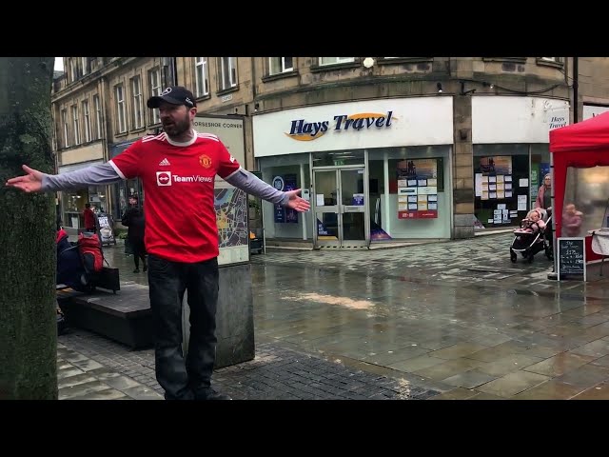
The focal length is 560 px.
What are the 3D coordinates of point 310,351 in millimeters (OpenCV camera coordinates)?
(63, 1259, 5734)

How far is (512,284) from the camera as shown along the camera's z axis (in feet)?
30.0

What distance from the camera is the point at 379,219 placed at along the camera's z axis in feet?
53.5

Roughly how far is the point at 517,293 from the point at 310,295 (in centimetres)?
313

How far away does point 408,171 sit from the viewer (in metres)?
16.0

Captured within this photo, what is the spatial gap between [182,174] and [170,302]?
0.83m

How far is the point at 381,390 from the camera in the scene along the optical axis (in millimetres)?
4484

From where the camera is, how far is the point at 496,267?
430 inches

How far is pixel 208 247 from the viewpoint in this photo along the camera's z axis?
3.71 metres

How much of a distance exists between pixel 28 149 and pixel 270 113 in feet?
47.4

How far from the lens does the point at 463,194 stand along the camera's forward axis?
1582 cm

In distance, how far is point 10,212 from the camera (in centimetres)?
313

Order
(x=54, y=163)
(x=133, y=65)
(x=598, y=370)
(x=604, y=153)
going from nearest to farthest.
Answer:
(x=54, y=163) → (x=598, y=370) → (x=604, y=153) → (x=133, y=65)

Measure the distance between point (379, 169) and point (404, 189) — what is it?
93 centimetres

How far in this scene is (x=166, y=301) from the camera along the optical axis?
362 centimetres

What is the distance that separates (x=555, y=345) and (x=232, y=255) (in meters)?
3.37

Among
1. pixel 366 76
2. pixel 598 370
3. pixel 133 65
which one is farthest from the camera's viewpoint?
pixel 133 65

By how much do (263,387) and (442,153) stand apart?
12.6 m

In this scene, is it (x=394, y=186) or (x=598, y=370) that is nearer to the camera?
(x=598, y=370)

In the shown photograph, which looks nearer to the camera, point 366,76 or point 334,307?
point 334,307

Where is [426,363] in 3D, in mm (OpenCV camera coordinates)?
(1138, 1253, 5227)

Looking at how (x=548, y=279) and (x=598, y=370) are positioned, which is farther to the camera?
(x=548, y=279)

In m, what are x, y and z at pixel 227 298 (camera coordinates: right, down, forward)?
(-0.71, 0.64, 5.18)
